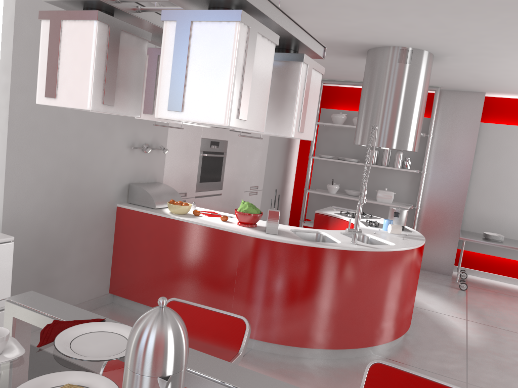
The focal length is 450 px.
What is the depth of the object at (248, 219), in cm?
360.0
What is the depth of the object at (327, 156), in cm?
671.0
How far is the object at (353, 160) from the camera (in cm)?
654.5
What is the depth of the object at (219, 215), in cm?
388.7
